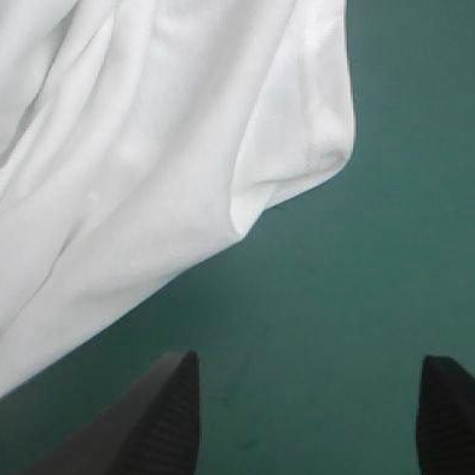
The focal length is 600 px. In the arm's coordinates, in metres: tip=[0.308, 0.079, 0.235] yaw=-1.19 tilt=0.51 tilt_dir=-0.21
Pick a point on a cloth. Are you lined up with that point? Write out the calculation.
Cloth: at (113, 123)
Spot straight below the gripper: (207, 330)
Offset right in the image ~ -0.041 m
Offset up in the image ~ 0.085 m
Image right, in the arm's axes = (cos(yaw), sin(yaw)) = (cos(-1.19), sin(-1.19)) = (0.372, -0.928)
Image up, in the arm's axes = (-sin(yaw), cos(yaw)) = (0.928, 0.372)
Move = offset right * image right + offset up * image up = -0.041 * (0.372, -0.928) + 0.085 * (0.928, 0.372) = (0.064, 0.070) m
Target = tip + move = (0.308, 0.079) + (0.064, 0.070) = (0.372, 0.149) m
Length of the move = sqrt(0.064**2 + 0.070**2) = 0.095 m
Lined up (within 0.02 m)? 0.095 >= 0.02, so no
